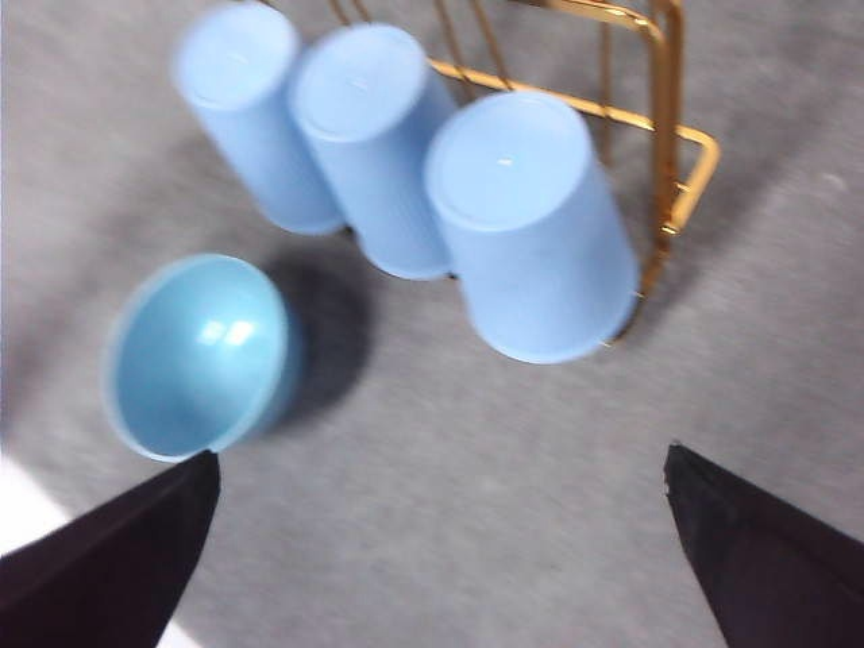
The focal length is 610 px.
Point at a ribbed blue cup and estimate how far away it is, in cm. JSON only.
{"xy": [544, 259], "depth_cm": 21.4}
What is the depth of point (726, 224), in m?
0.316
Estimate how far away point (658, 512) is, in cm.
29.2
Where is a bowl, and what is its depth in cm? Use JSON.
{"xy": [205, 354], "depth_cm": 39.4}
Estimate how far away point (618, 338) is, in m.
0.321
